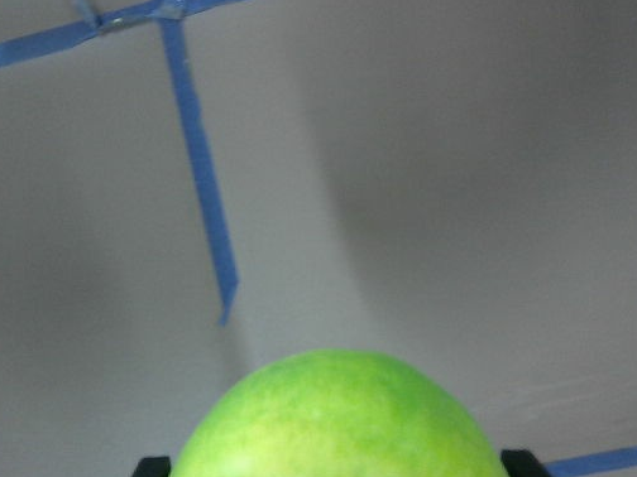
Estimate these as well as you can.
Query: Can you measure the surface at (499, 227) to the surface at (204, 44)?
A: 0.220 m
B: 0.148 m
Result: B
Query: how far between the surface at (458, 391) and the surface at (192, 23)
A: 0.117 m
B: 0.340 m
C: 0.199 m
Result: C
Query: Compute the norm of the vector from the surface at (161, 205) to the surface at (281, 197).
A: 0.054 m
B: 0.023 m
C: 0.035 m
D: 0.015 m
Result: A
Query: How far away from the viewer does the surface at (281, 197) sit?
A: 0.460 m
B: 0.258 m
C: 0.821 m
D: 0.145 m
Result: B
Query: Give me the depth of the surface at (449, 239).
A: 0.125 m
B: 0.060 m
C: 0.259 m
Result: C
